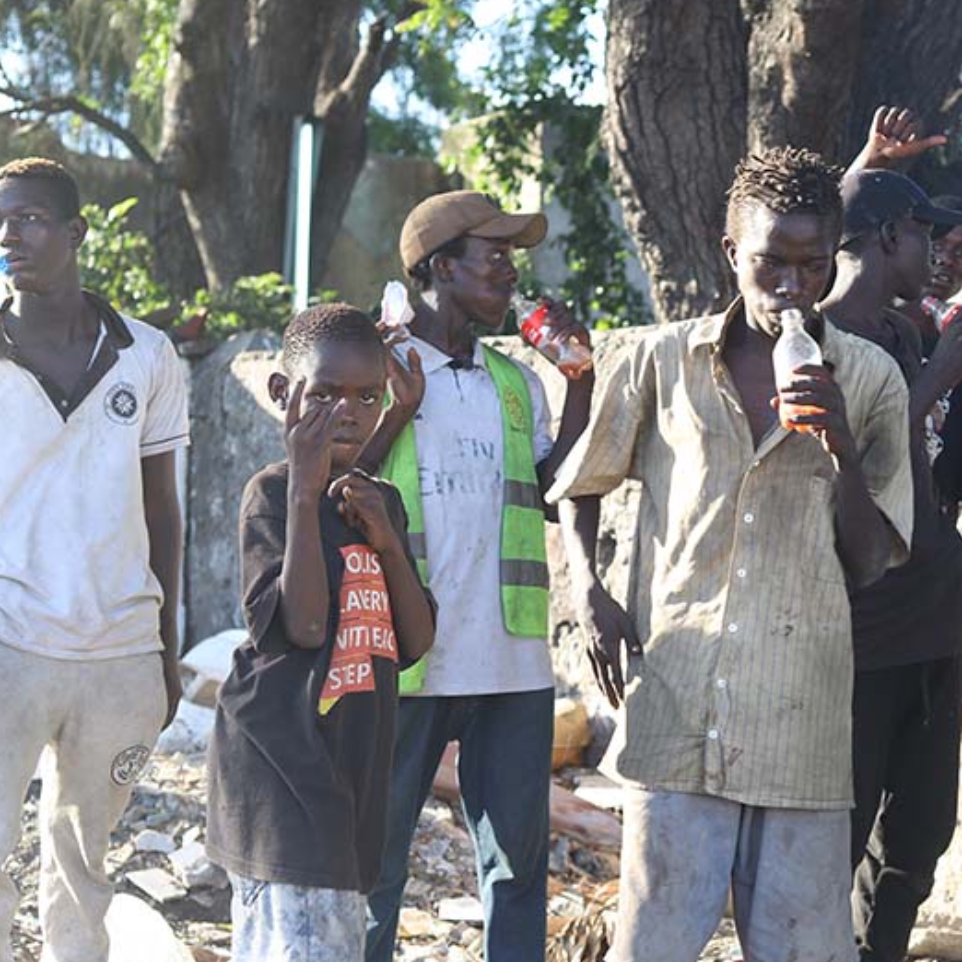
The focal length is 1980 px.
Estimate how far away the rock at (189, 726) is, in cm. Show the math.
Endpoints: (186, 699), (171, 754)
Real size ≈ 20.4 cm
Apparent size = sqrt((186 - 171)^2 + (754 - 699)^2) = 57 px
Distance from the camera = focal length * real size / apparent size = 1980 * 20.4 / 57 = 708.6 cm
